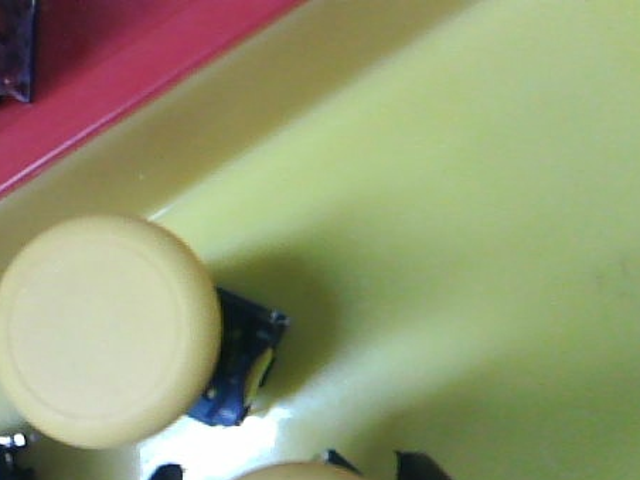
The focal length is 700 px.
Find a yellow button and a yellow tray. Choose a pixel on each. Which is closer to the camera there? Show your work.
Yellow button: at (106, 312), depth: about 11.1 cm
Yellow tray: at (483, 197), depth: about 17.9 cm
Compare the depths: 11.1 < 17.9
Closer to the camera: yellow button
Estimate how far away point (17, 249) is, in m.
0.182
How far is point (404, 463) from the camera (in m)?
0.108
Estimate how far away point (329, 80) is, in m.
0.182
